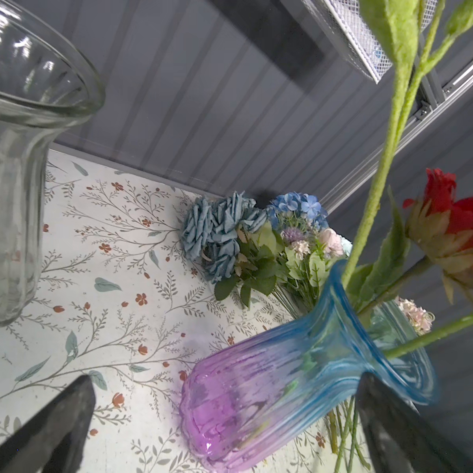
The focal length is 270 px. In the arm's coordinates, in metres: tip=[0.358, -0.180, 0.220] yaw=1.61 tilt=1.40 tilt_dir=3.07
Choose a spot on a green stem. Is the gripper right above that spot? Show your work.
Green stem: pixel (417, 270)
Spot straight below the gripper: below the image
Gap right in the image: about 0.120 m
Gap up in the image: about 0.080 m
Image right, in the arm's axes = (cos(yaw), sin(yaw)) = (cos(1.61), sin(1.61)) = (-0.039, 0.999)
Image up, in the arm's axes = (-sin(yaw), cos(yaw)) = (-0.999, -0.039)
Move = gap right * image right + gap up * image up = 0.120 * (-0.039, 0.999) + 0.080 * (-0.999, -0.039) = (-0.085, 0.117) m
Goal = tip + move = (0.358, -0.180) + (-0.085, 0.117) = (0.273, -0.063) m
Length of the move = sqrt((-0.085)^2 + 0.117^2) = 0.145 m
Lined up (within 0.02 m)? 0.145 >= 0.02, so no
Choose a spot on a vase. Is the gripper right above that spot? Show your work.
Vase: pixel (259, 391)
Spot straight below the gripper: below the image
Gap right in the image: about 0.100 m
Gap up in the image: about 0.055 m
Image right, in the arm's axes = (cos(yaw), sin(yaw)) = (cos(1.61), sin(1.61)) = (-0.039, 0.999)
Image up, in the arm's axes = (-sin(yaw), cos(yaw)) = (-0.999, -0.039)
Move = gap right * image right + gap up * image up = 0.100 * (-0.039, 0.999) + 0.055 * (-0.999, -0.039) = (-0.059, 0.098) m
Goal = tip + move = (0.358, -0.180) + (-0.059, 0.098) = (0.299, -0.082) m
Length of the move = sqrt((-0.059)^2 + 0.098^2) = 0.114 m
Lined up (within 0.02 m)? 0.114 >= 0.02, so no
